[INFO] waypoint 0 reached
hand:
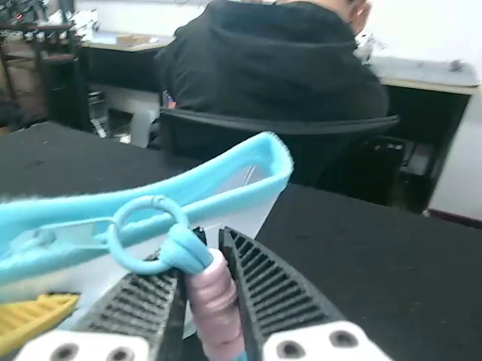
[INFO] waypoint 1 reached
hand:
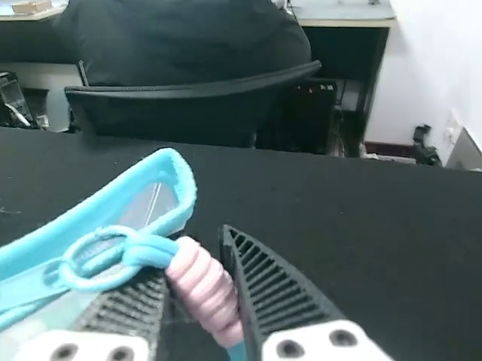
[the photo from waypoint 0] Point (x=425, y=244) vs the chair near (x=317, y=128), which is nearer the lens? point (x=425, y=244)
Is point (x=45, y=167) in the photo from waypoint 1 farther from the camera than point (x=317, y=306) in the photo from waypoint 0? yes
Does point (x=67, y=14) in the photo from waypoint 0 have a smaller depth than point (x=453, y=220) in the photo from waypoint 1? no
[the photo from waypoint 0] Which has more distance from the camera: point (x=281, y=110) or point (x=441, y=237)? point (x=281, y=110)
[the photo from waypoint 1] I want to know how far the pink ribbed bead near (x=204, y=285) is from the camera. approximately 10.8 cm
